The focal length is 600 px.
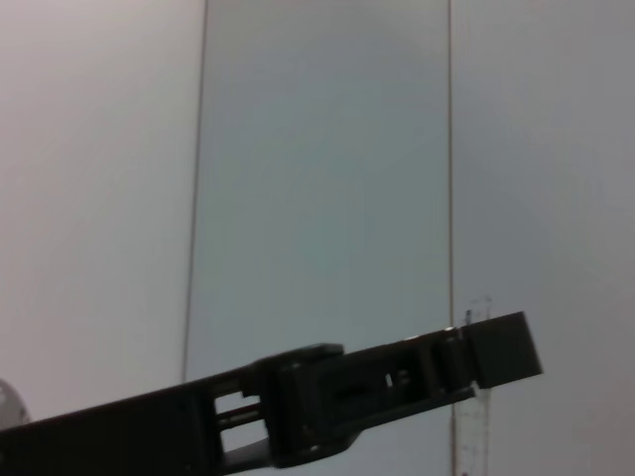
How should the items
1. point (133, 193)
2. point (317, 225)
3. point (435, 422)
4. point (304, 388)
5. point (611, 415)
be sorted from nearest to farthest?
point (304, 388)
point (611, 415)
point (435, 422)
point (317, 225)
point (133, 193)

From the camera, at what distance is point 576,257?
44.8cm

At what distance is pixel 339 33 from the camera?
0.661 meters

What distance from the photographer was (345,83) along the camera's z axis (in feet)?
2.112

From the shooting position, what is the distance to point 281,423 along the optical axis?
13.1 centimetres

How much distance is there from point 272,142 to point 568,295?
396mm

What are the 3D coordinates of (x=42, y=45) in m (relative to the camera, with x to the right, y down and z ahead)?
(-0.330, -0.229, 0.711)

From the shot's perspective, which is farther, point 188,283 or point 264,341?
point 188,283

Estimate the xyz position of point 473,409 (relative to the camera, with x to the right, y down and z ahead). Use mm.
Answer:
(120, 136, 485)

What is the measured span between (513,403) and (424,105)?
277mm

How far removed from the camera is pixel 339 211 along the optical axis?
2.039 feet

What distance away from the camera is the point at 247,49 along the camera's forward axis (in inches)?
30.81

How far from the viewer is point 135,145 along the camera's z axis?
2.542 ft

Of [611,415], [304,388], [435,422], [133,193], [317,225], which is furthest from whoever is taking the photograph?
[133,193]

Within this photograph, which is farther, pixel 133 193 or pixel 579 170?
pixel 133 193

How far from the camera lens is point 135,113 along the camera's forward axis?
781 mm

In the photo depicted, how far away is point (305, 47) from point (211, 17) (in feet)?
0.749

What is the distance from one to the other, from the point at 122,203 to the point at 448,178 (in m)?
0.423

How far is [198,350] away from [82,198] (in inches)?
9.15

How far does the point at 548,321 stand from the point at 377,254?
0.176m

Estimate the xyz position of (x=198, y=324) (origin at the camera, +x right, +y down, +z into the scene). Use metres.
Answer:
(-0.161, 0.109, 0.771)

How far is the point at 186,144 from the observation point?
82.5 cm

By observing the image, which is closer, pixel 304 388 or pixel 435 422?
pixel 304 388
